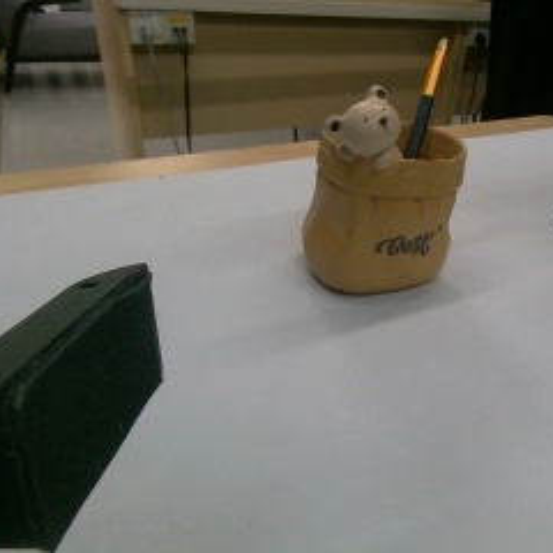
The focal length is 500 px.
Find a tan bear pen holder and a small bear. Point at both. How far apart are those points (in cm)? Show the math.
Tan bear pen holder: at (374, 229), depth ≈ 25.1 cm
Small bear: at (365, 130), depth ≈ 22.0 cm
Difference across the image ≈ 4.1 cm
Depth difference = 25.1 - 22.0 = 3.1 cm
Straight-line distance = √(difference across the image² + depth difference²) = √(4.1² + 3.1²) = 5.1 cm
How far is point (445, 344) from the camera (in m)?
0.247
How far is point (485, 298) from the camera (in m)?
0.284
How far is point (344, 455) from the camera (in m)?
0.188
